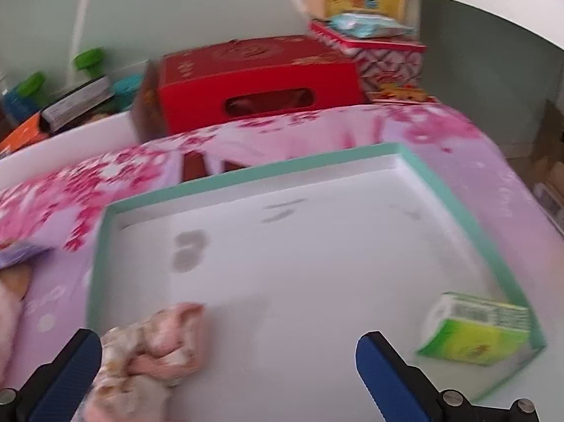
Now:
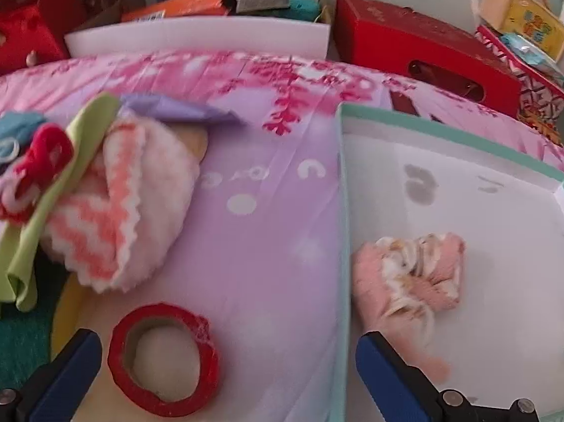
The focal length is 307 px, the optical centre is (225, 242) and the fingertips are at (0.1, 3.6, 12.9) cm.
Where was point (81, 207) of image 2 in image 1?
out of view
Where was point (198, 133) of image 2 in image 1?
[19, 271]
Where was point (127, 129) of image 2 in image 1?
out of view
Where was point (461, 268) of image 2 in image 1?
[195, 331]
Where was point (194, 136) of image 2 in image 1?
[15, 276]
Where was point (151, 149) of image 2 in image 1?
out of view
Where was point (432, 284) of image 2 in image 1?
[157, 358]
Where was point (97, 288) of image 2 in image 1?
out of view
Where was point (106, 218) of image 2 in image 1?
out of view
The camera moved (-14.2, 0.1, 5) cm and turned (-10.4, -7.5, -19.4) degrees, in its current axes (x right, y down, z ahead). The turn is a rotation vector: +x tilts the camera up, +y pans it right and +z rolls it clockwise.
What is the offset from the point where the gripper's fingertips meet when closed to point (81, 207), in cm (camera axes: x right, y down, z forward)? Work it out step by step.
Same point in image 1: out of view, so can't triangulate
Estimated depth ≈ 14.4 cm
Right of the camera ≈ -7.4 cm
Down from the camera ≈ -1.8 cm
Offset = (right, down, depth) − fingertips = (-7.4, -1.8, 14.4) − (0.1, 3.6, 12.9) = (-7.5, -5.4, 1.5) cm
Between the fingers? no
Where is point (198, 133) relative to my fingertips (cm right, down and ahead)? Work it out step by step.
Same point in image 1: (19, 271)
Lens distortion: too large to triangulate
Estimated depth ≈ 22.3 cm
Right of the camera ≈ -2.1 cm
Down from the camera ≈ -8.3 cm
Offset = (right, down, depth) − fingertips = (-2.1, -8.3, 22.3) − (0.1, 3.6, 12.9) = (-2.2, -11.9, 9.4) cm
Between the fingers? no
